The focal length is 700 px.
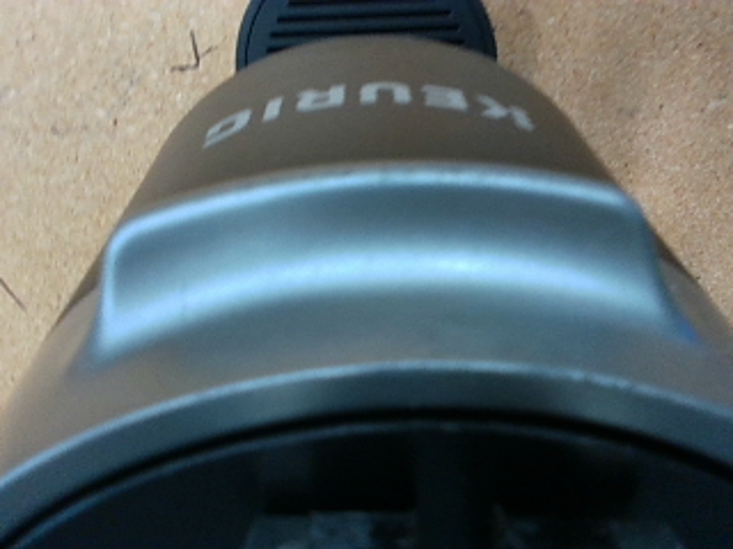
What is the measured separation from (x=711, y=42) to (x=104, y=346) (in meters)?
0.358

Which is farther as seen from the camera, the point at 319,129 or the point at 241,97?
the point at 241,97

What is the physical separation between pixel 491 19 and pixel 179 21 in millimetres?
148

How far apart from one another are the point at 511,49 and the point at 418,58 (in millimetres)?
230

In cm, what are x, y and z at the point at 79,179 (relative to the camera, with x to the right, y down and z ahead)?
(-16.0, -5.0, 37.7)

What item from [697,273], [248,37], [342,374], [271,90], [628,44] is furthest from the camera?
[697,273]

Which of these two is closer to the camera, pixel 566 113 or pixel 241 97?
pixel 241 97

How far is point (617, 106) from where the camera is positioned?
0.363m

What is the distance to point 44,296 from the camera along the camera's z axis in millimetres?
417

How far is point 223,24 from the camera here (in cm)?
33.5

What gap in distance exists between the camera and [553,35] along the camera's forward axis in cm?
34.3

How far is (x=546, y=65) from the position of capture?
0.350m

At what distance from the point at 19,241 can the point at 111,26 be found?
139 mm

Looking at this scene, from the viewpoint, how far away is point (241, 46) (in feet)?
1.021

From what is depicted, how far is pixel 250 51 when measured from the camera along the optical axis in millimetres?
312

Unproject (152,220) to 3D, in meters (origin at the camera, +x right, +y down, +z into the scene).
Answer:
(-0.022, -0.005, 0.070)

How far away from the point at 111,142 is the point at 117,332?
32.6cm

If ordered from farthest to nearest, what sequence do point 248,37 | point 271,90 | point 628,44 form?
point 628,44 > point 248,37 > point 271,90

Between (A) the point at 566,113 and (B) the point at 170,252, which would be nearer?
(B) the point at 170,252

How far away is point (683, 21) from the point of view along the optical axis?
341 millimetres

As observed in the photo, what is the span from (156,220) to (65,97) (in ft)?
1.061

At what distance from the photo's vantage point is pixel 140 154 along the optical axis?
37.0 centimetres

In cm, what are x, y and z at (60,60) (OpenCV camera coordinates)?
(-15.4, -10.3, 34.2)
